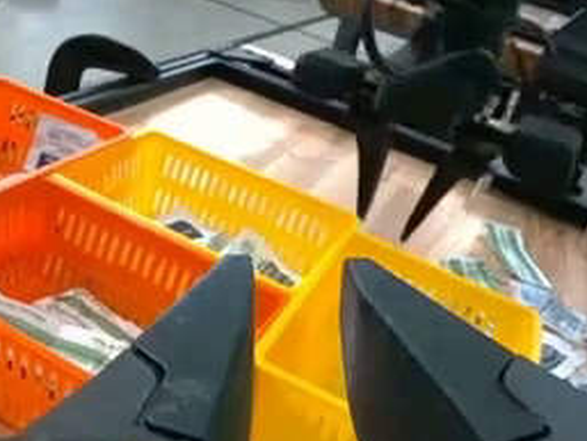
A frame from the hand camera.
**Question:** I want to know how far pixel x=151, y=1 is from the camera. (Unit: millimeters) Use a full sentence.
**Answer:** From the viewpoint of this photo, pixel x=151, y=1 is 3644 mm away.

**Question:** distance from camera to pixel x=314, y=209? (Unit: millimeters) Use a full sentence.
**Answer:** Looking through the camera, pixel x=314, y=209 is about 458 mm away.

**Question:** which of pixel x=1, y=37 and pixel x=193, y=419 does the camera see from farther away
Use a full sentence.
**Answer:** Between pixel x=1, y=37 and pixel x=193, y=419, the object deeper in the scene is pixel x=1, y=37.

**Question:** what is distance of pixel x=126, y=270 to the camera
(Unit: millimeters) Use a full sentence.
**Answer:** In this image, the depth of pixel x=126, y=270 is roughly 385 mm.

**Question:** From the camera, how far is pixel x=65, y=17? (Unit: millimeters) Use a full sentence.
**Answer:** Pixel x=65, y=17 lies at roughly 3154 mm from the camera.

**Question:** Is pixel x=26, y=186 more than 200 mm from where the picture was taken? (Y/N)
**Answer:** Y

